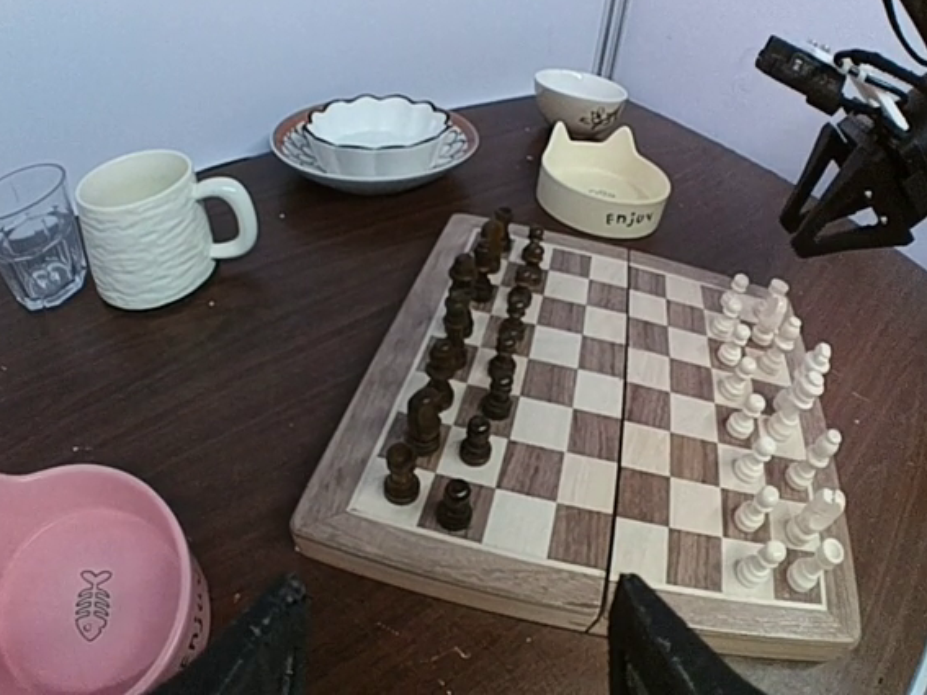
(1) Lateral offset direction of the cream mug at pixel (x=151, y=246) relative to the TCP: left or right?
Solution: left
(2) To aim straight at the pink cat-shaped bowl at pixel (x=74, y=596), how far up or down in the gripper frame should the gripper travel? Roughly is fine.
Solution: down: 114 mm
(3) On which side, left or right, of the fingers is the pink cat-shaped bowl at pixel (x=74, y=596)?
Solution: left
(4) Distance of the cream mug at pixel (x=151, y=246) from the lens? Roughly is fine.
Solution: 331 mm
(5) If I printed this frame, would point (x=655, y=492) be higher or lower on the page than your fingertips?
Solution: higher
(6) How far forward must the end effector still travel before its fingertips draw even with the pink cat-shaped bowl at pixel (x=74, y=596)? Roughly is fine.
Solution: 59 mm
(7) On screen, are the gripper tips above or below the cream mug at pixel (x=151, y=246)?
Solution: below
